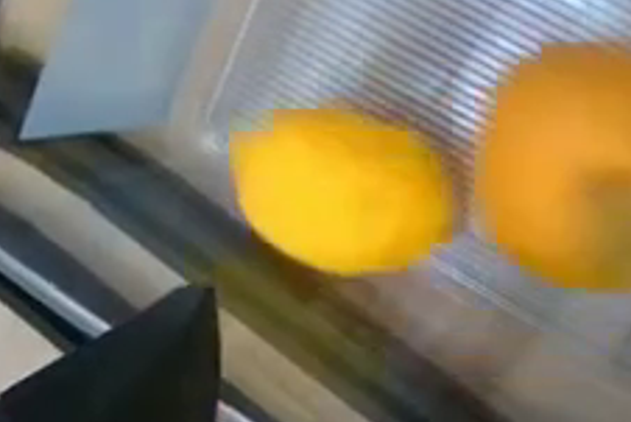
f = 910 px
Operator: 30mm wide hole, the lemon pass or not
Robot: no
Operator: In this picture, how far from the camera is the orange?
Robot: 213mm
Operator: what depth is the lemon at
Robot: 254mm
